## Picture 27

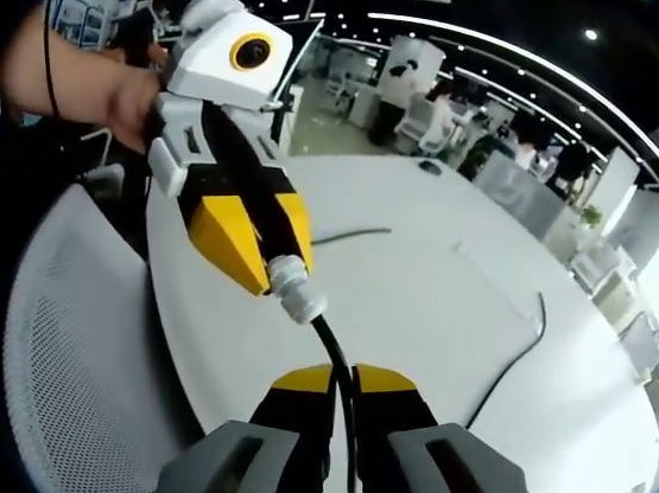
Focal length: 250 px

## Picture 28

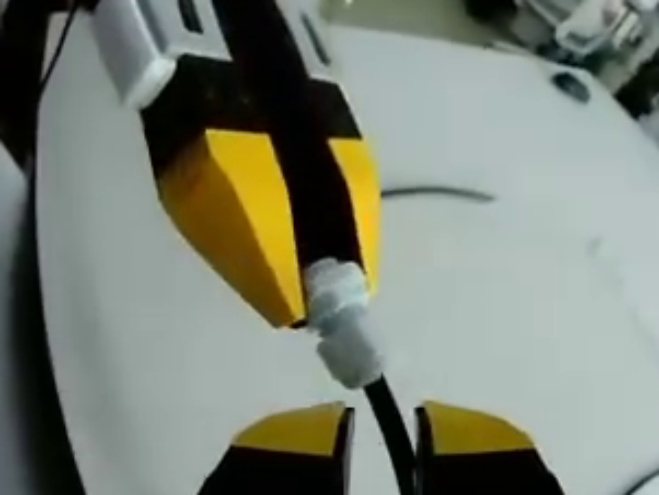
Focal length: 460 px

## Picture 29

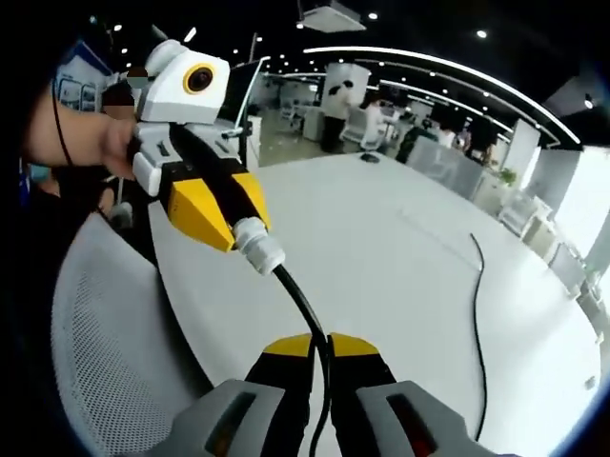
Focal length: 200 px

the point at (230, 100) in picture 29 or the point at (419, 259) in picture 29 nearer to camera the point at (419, 259) in picture 29
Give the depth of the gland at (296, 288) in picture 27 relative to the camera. 10.5 cm
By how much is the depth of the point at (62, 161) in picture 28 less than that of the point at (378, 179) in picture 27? 36.3 cm
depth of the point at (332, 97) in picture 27 402.8 cm
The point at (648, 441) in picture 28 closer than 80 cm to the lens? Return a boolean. true
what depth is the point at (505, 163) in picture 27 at 88.8 cm
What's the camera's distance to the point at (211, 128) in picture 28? 9.7 cm
